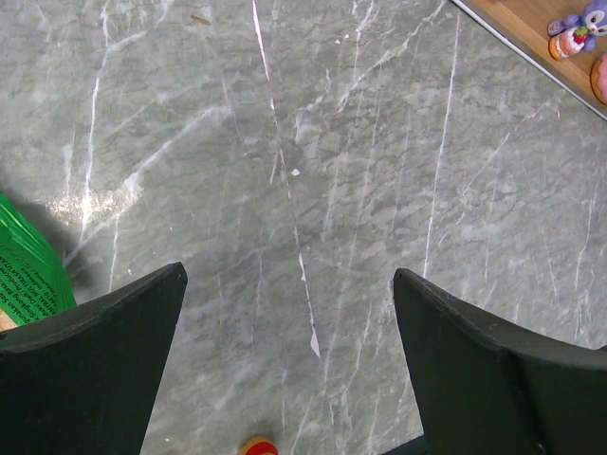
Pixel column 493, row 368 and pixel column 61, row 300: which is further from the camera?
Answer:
pixel column 61, row 300
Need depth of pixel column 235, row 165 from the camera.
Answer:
about 11.1 in
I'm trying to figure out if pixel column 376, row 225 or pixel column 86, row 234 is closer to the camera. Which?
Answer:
pixel column 86, row 234
